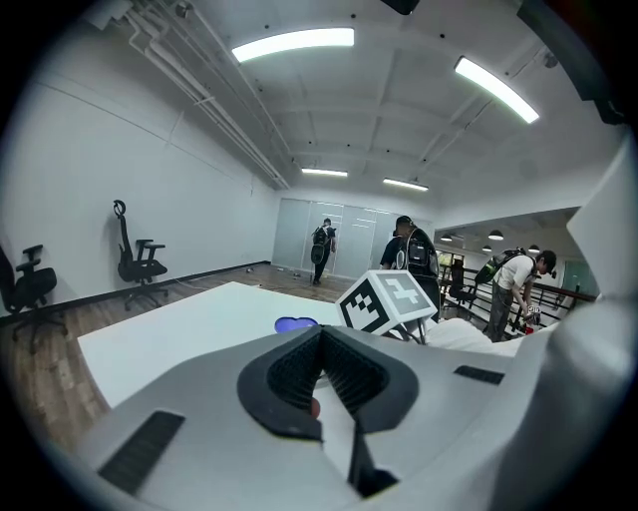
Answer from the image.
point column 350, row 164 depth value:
4.12 meters
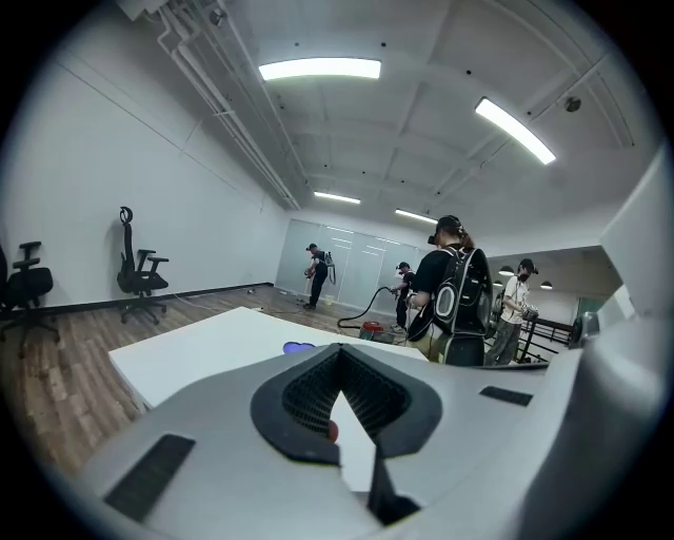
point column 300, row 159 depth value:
3.72 meters
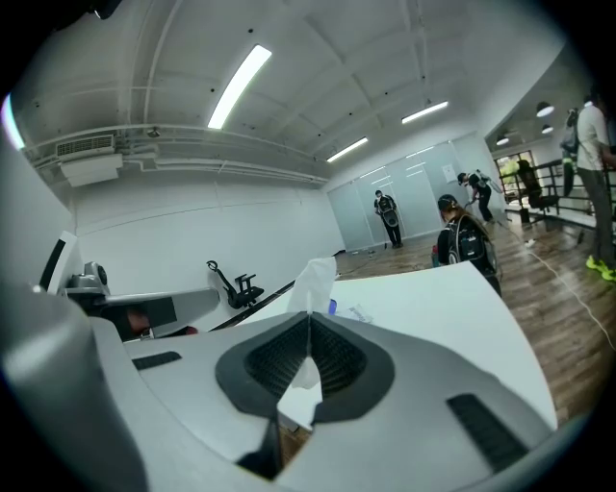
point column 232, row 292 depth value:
1.96 meters
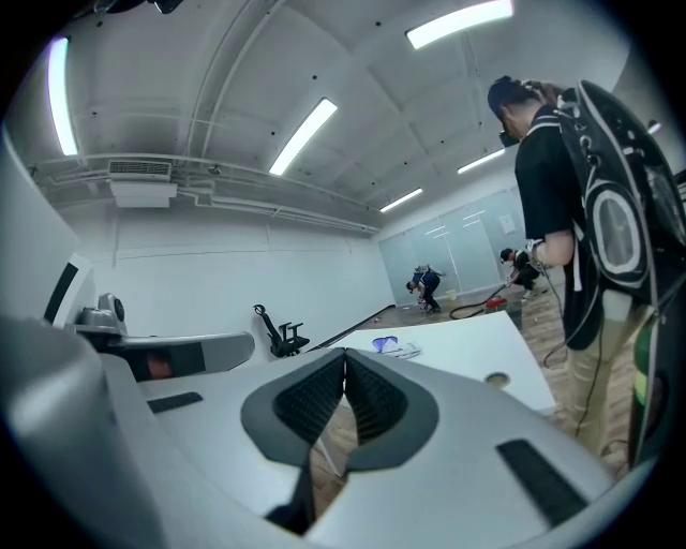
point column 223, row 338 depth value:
0.09 meters
